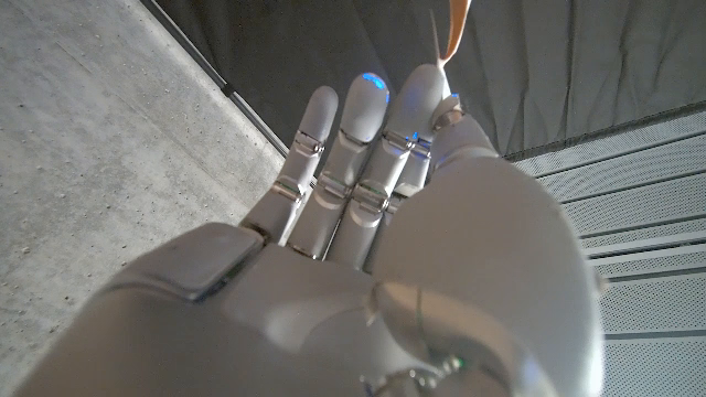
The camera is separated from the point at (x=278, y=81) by 25 inches.
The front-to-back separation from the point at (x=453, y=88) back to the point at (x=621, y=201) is 19 inches.
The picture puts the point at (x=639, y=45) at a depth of 20 inches.
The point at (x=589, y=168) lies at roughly 45 inches from the camera.
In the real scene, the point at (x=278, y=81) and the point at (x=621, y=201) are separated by 58 inches, point to point.
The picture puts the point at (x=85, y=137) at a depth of 16 inches.
